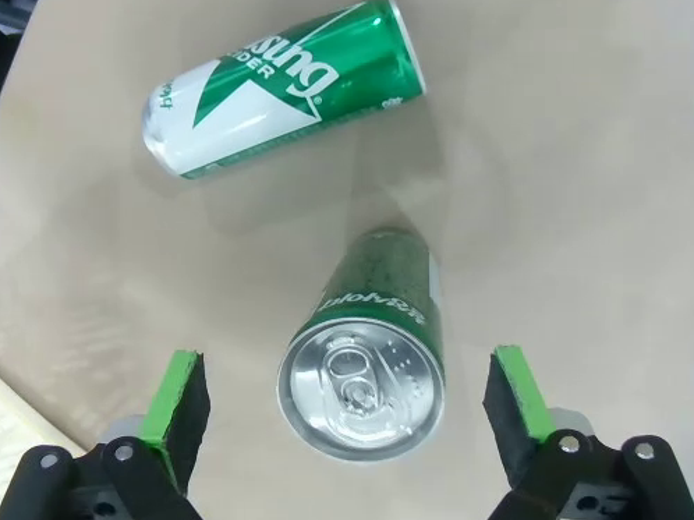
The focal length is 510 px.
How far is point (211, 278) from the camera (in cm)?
29.7
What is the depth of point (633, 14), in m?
0.216
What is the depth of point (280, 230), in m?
0.281
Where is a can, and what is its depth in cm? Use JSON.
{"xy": [346, 64], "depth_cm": 20.8}
